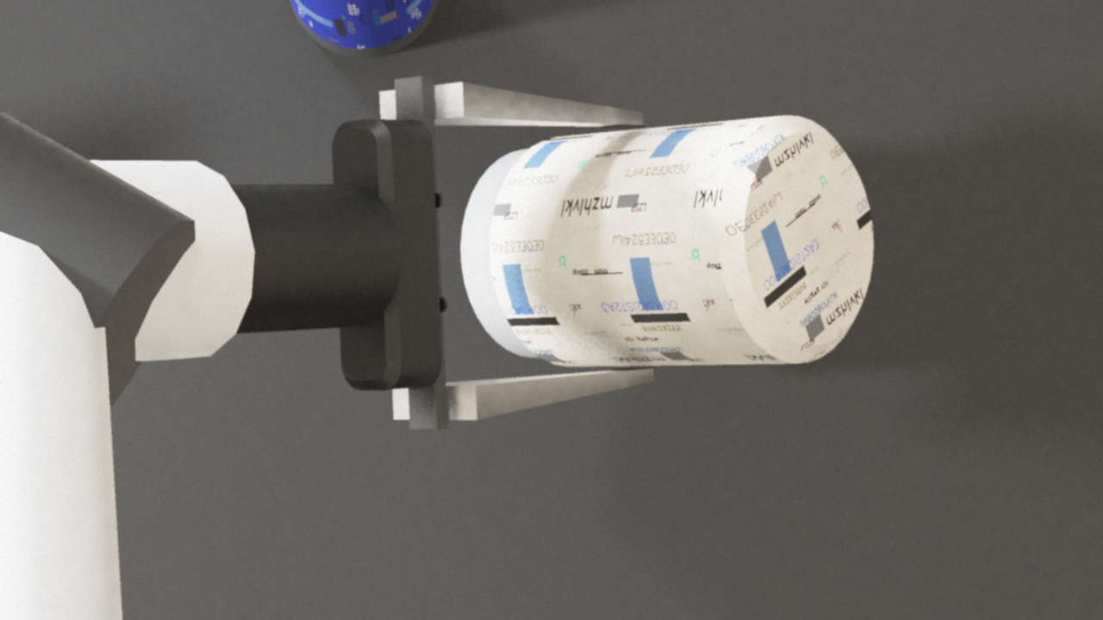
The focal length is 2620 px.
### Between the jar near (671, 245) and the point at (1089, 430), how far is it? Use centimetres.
25.7 cm

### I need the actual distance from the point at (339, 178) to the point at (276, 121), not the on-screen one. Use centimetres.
24.6 cm

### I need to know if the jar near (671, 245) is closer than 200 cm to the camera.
yes

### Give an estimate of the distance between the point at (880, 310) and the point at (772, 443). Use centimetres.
7.1 cm

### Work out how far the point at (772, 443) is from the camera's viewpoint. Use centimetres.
106.4 cm

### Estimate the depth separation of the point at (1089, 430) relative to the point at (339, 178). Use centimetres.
22.1 cm

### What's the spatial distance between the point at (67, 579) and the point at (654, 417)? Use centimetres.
48.9 cm

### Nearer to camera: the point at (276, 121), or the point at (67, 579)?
the point at (67, 579)

